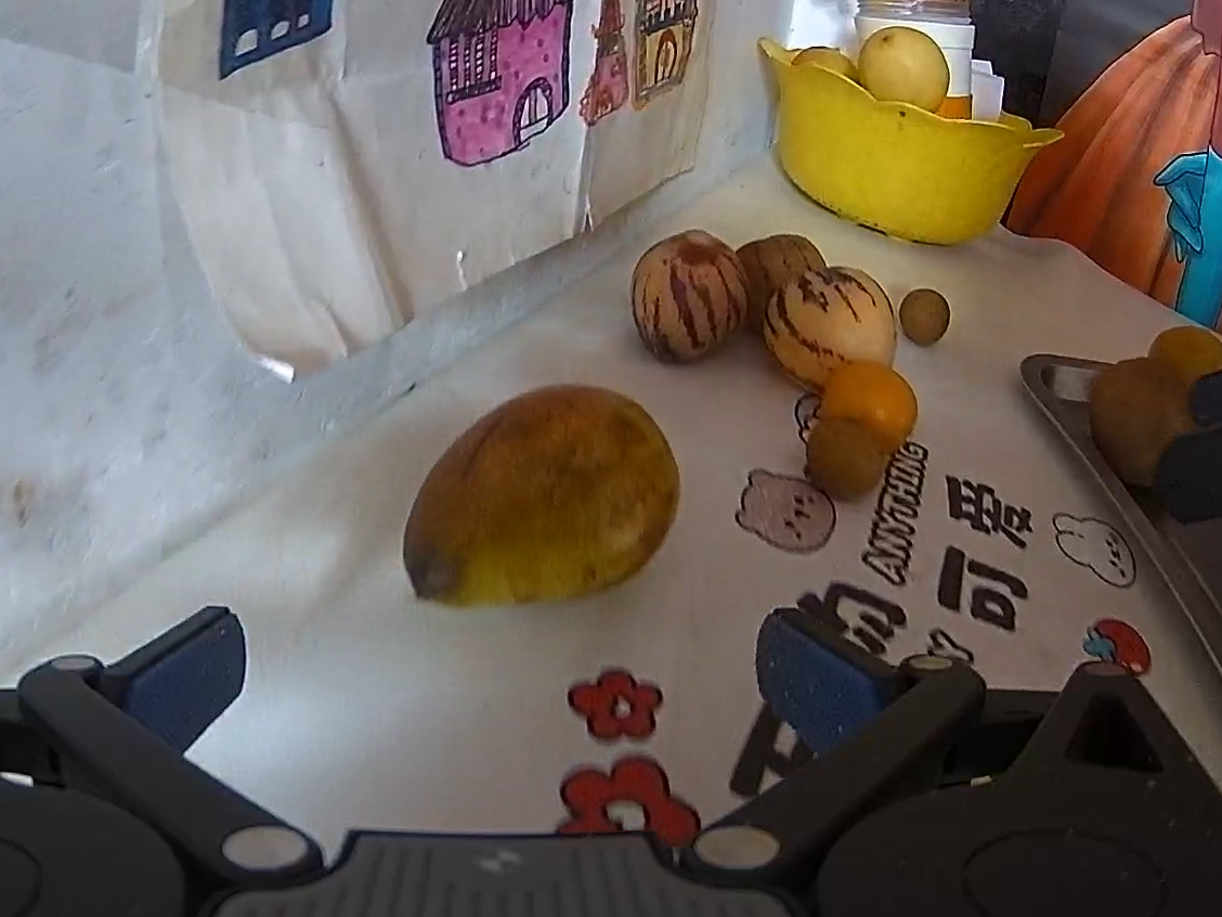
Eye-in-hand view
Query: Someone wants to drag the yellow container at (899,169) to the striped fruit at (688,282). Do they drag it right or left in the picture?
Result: left
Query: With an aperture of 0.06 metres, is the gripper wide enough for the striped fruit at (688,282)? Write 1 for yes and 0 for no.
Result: 1
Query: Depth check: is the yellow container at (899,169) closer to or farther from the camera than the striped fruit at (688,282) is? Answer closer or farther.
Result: farther
